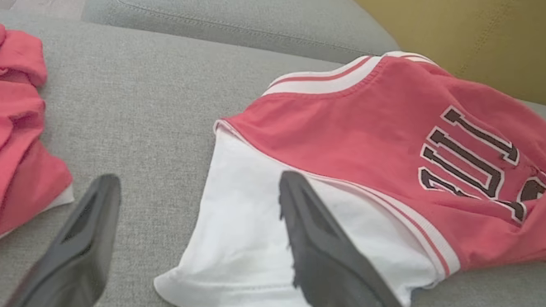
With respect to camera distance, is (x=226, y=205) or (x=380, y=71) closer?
(x=226, y=205)

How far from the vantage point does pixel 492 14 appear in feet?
2.279

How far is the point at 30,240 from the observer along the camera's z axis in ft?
0.553

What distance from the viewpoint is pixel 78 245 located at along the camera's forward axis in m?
0.073

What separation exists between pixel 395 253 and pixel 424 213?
0.113ft

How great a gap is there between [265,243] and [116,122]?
127 millimetres

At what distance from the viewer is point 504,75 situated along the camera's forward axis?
0.752 metres

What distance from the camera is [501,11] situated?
689 mm

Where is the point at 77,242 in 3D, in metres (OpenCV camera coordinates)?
(-0.038, 0.018, 0.074)

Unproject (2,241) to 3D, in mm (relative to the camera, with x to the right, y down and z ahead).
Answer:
(-121, 40, 163)

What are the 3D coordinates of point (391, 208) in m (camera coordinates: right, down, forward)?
(0.062, 0.029, 0.230)

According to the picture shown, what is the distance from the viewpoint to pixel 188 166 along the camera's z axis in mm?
242

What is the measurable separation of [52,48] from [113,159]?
15.0 cm

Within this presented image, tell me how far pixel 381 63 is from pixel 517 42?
1.705 feet

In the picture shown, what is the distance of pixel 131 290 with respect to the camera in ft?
0.563

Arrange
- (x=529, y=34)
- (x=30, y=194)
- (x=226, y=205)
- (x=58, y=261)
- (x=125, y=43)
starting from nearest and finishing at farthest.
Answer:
1. (x=58, y=261)
2. (x=30, y=194)
3. (x=226, y=205)
4. (x=125, y=43)
5. (x=529, y=34)

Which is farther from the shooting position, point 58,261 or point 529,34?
point 529,34

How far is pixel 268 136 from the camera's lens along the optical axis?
266 mm

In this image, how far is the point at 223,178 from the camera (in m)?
0.223

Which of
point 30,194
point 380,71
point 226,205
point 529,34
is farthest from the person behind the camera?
point 529,34

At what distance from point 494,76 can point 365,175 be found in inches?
23.20

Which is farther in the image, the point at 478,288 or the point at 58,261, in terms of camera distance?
the point at 478,288

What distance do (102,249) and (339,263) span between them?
47 mm
